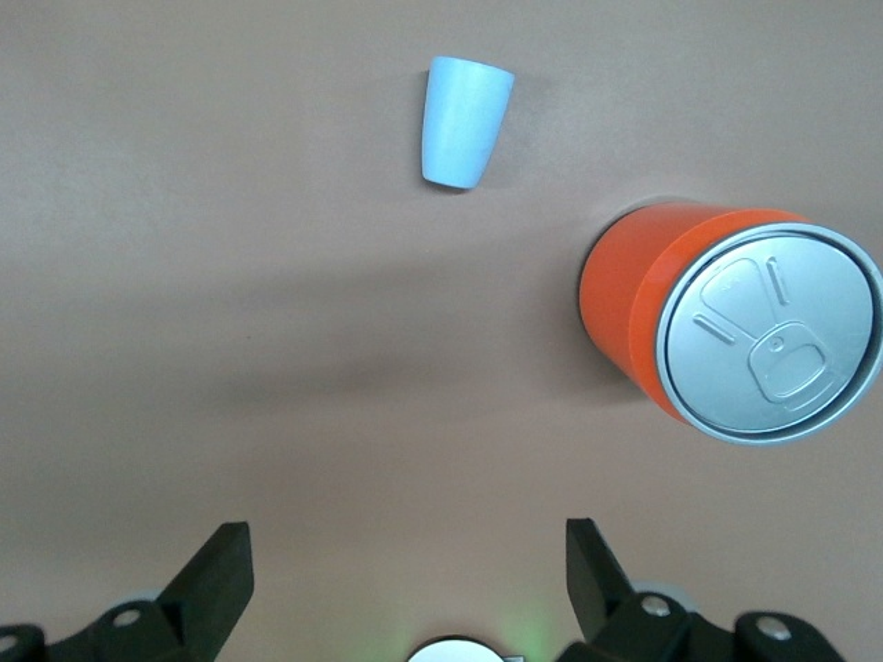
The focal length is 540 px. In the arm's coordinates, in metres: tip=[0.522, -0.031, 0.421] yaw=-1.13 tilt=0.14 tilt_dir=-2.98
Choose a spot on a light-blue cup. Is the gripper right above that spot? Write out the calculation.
Light-blue cup: pixel (467, 93)
Going straight down, the gripper lands at: (446, 290)
Error right in the image ≈ 0.022 m
Error up in the image ≈ 0.187 m
Image right, in the arm's axes = (cos(yaw), sin(yaw)) = (cos(-1.13), sin(-1.13)) = (0.427, -0.904)
Image up, in the arm's axes = (-sin(yaw), cos(yaw)) = (0.904, 0.427)
Move = error right · image right + error up · image up = 0.022 · (0.427, -0.904) + 0.187 · (0.904, 0.427) = (0.178, 0.060) m
New position = tip + move = (0.522, -0.031) + (0.178, 0.060) = (0.700, 0.029) m
Distance to move = √(0.178² + 0.060²) = 0.188 m
Lined up (within 0.02 m)? 0.188 ≥ 0.02, so no
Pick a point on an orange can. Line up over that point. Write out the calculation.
Orange can: pixel (740, 313)
Going straight down, the gripper lands at: (446, 290)
Error right in the image ≈ 0.214 m
Error up in the image ≈ 0.017 m (measured in the arm's xy plane; from this camera angle, the point appears below the landing spot)
Image right, in the arm's axes = (cos(yaw), sin(yaw)) = (cos(-1.13), sin(-1.13)) = (0.427, -0.904)
Image up, in the arm's axes = (-sin(yaw), cos(yaw)) = (0.904, 0.427)
Move = error right · image right + error up · image up = 0.214 · (0.427, -0.904) + 0.017 · (0.904, 0.427) = (0.107, -0.186) m
New position = tip + move = (0.522, -0.031) + (0.107, -0.186) = (0.629, -0.217) m
Distance to move = √(0.107² + (-0.186)²) = 0.215 m
Lined up already (within 0.02 m)? 0.215 ≥ 0.02, so no
